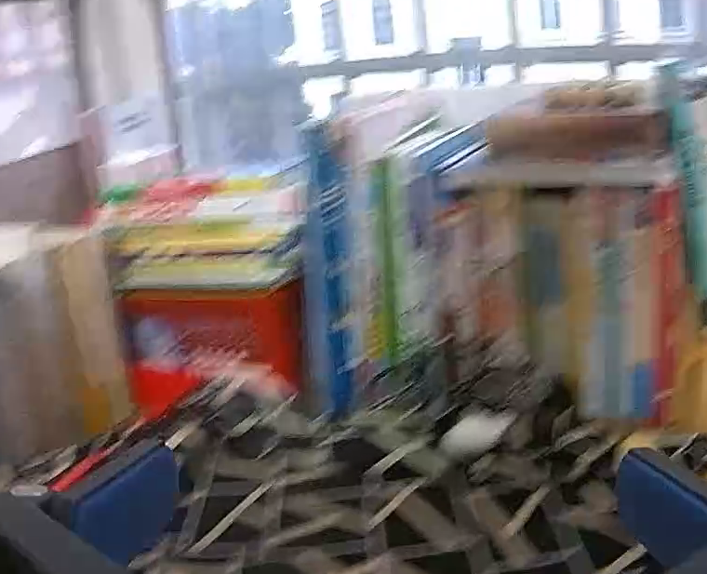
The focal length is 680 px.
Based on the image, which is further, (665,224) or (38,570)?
(665,224)

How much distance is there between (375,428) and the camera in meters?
0.63

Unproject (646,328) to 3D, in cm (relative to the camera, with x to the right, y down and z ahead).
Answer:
(26.7, 3.9, 59.3)

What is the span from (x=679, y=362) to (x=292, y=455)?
36.3cm

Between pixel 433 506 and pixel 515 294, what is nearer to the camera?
pixel 433 506

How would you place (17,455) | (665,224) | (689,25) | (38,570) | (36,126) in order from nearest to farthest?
(38,570) → (665,224) → (17,455) → (689,25) → (36,126)

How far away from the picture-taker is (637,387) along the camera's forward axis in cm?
61.7

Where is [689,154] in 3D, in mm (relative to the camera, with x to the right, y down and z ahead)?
(286, -113, 537)

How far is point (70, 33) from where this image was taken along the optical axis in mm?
907

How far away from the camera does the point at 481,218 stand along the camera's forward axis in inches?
24.68

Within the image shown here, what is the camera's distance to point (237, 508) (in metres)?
0.57

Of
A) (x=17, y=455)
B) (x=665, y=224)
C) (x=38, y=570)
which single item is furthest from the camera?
(x=17, y=455)

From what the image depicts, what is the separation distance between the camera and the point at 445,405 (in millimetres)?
657

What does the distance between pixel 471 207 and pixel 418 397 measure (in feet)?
0.63

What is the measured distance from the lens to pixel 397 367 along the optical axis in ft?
2.24

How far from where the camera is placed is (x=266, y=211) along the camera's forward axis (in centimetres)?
67.2

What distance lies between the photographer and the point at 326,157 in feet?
2.06

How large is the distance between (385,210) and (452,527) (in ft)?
0.96

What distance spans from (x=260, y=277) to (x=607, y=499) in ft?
1.24

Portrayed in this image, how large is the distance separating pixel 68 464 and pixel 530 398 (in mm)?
431

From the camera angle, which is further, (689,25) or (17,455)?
(689,25)

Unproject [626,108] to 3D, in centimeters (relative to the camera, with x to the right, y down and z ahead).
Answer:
(24.2, -16.0, 57.0)

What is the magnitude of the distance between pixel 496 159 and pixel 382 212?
11.7 centimetres
